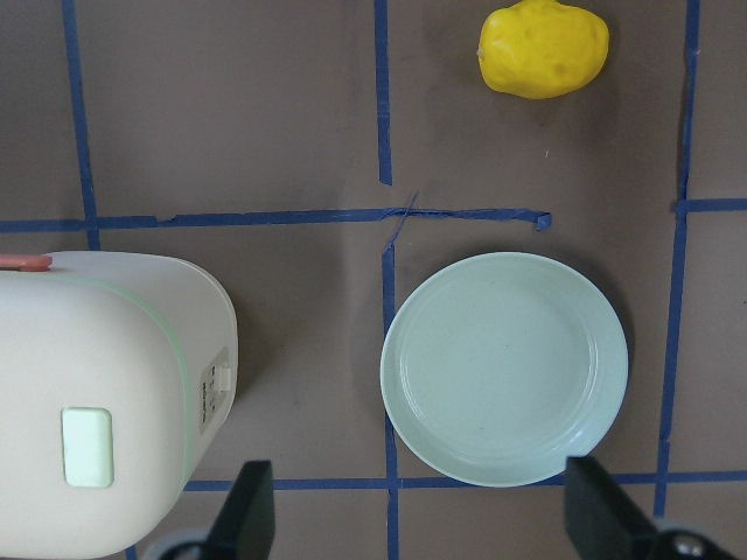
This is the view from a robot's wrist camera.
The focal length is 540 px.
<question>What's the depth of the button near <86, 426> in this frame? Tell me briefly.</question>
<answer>Estimated at 28 centimeters.</answer>
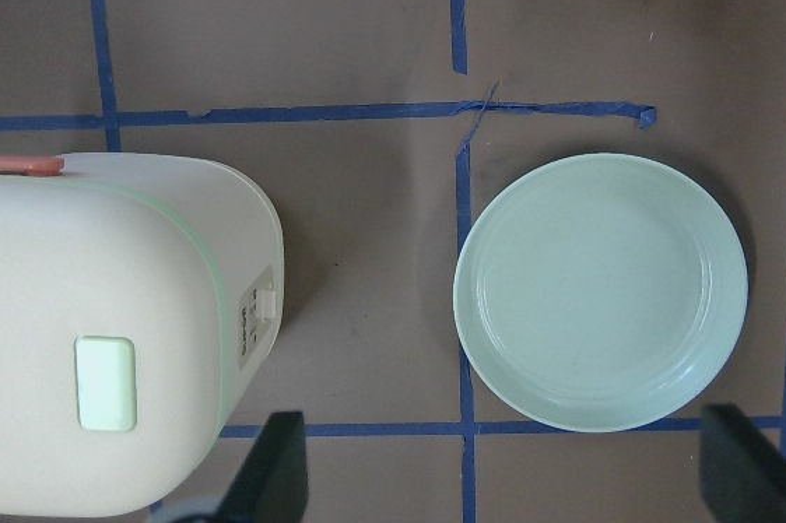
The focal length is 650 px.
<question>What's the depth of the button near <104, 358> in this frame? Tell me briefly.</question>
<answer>Estimated at 28 centimeters.</answer>
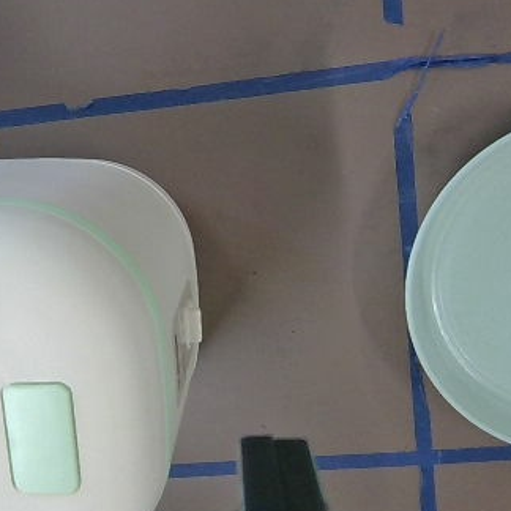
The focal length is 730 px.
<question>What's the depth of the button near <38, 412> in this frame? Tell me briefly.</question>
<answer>Estimated at 26 centimeters.</answer>
